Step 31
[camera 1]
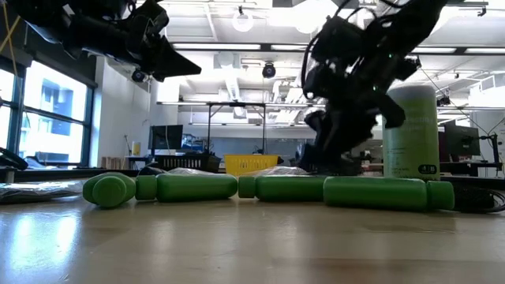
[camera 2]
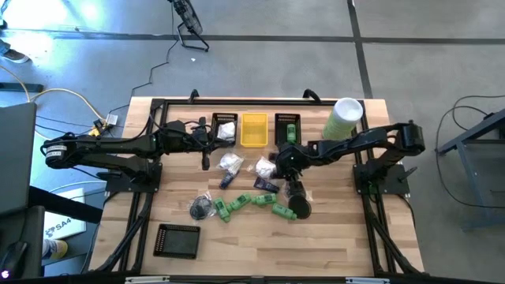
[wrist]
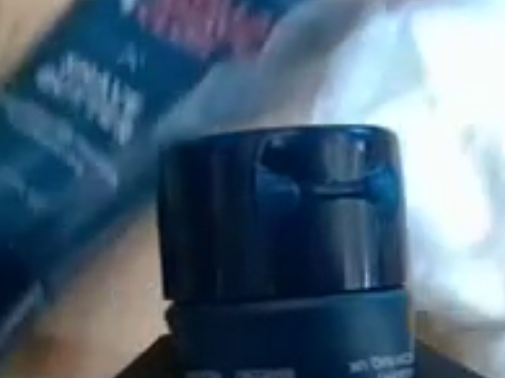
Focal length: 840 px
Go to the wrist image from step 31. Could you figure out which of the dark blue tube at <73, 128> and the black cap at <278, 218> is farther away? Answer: The dark blue tube, it's more distant.
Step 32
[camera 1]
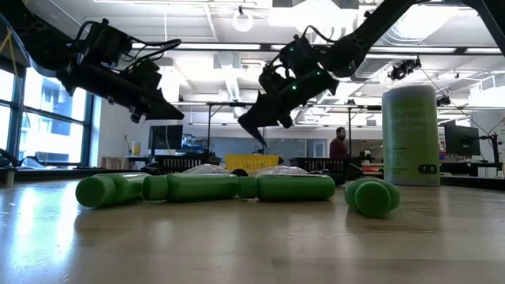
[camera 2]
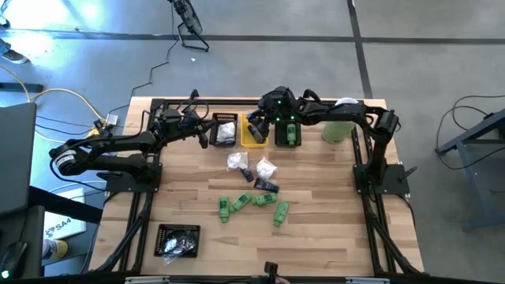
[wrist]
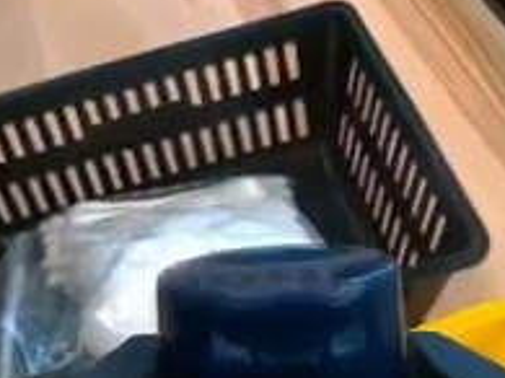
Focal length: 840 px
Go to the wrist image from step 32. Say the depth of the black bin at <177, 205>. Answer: It's roughly 26 cm from the lens.
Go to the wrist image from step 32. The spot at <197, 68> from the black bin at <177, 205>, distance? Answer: 5 cm
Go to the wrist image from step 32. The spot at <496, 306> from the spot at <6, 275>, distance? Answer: Estimated: 15 cm.
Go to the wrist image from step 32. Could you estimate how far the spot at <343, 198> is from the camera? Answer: 29 cm.
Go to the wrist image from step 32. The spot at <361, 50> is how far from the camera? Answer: It's about 27 cm away.
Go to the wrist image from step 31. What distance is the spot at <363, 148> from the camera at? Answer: Around 9 cm.
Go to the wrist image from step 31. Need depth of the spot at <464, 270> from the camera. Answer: The camera is 12 cm from the spot at <464, 270>.
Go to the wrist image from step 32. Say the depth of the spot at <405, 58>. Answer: I'd estimate 34 cm.
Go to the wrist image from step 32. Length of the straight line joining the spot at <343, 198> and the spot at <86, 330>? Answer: approx 11 cm
